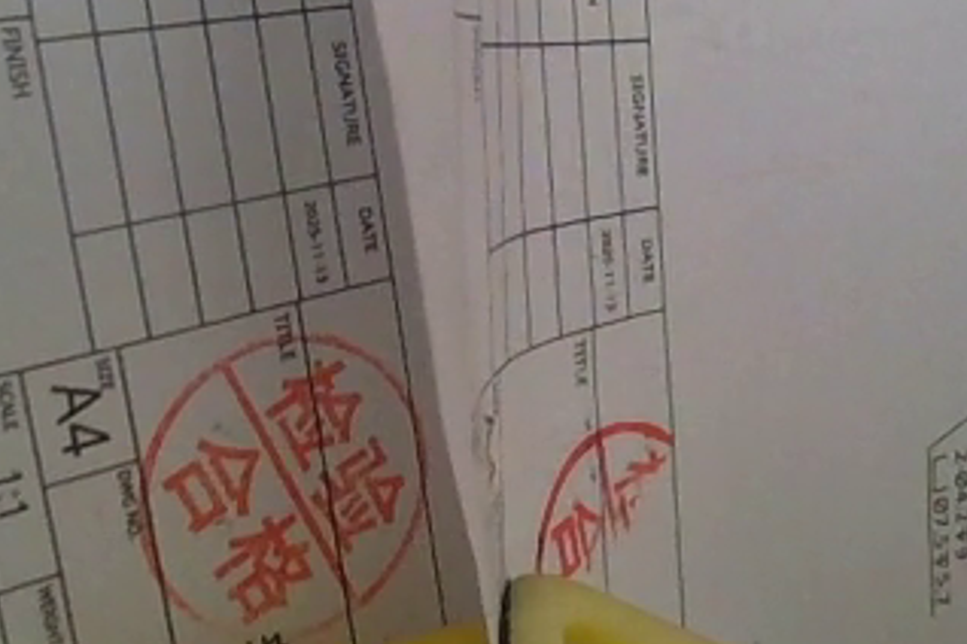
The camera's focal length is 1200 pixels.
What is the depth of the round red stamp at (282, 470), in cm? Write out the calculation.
Actual size: about 2.3 cm
Edge pixels: (282, 341), (282, 627)
Size in pixels = 627 - 341 = 286 px
Depth = focal length * actual size / size in pixels = 1200 * 2.3 / 286 = 9.7 cm
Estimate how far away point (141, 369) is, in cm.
8.9
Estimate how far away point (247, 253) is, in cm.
9.3
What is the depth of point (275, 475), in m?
0.095
